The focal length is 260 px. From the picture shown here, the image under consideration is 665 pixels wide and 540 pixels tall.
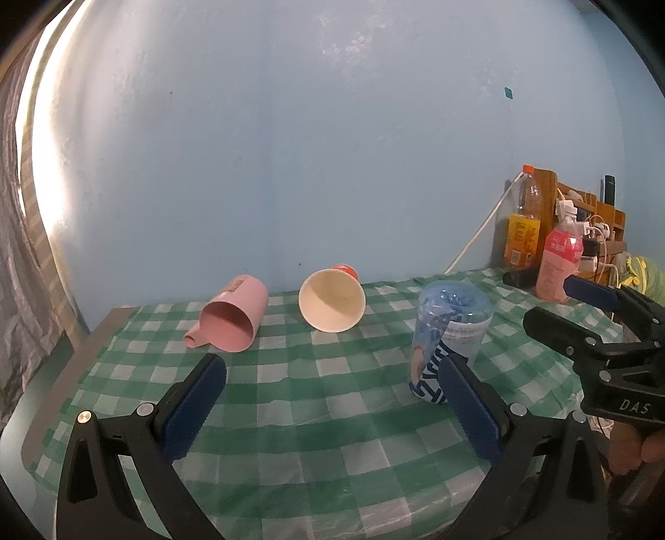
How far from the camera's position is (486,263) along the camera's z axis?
566mm

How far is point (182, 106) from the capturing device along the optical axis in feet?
1.003

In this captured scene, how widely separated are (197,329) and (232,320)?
0.170 feet

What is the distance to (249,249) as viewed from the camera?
0.432 m

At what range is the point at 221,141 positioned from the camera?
34.9cm

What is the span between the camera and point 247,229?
418 millimetres

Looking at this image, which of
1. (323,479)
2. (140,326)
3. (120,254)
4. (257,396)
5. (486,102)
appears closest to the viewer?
(323,479)

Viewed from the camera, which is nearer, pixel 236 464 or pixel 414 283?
pixel 236 464

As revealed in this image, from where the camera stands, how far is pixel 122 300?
0.402 meters

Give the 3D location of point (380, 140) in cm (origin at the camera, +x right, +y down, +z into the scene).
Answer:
(8.9, -25.0, 40.5)

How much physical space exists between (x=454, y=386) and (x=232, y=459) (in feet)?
0.611

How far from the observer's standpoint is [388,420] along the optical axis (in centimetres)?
20.6

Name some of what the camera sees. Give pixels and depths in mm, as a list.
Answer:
- paper cup (331, 299): 389 mm
- counter (290, 415): 215 mm
- pink mug (231, 315): 333 mm

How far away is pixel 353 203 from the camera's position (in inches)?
17.37

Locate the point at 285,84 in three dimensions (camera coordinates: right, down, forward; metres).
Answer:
(-0.076, -0.329, 0.333)

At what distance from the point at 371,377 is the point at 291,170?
338 millimetres

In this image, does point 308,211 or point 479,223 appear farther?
point 479,223

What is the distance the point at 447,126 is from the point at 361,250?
32.3 cm
